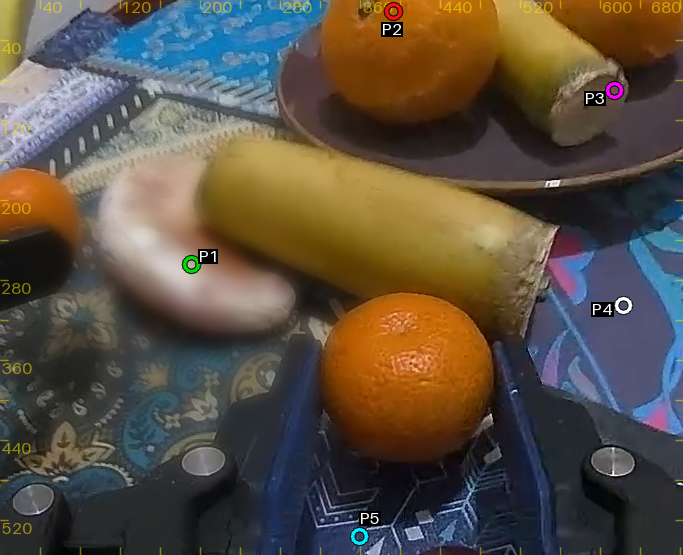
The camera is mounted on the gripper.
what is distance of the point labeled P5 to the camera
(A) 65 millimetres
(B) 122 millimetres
(B) 122 millimetres
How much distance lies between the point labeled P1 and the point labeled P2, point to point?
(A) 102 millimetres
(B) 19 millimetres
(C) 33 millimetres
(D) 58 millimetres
(A) 102 millimetres
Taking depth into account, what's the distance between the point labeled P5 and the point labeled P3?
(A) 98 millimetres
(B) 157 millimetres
(B) 157 millimetres
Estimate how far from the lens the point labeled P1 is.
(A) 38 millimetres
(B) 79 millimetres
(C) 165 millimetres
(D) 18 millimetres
(C) 165 millimetres
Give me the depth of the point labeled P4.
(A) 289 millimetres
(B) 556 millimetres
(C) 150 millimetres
(C) 150 millimetres
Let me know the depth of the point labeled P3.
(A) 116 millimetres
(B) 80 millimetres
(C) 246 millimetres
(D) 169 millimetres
(D) 169 millimetres
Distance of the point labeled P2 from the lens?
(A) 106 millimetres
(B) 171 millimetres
(B) 171 millimetres
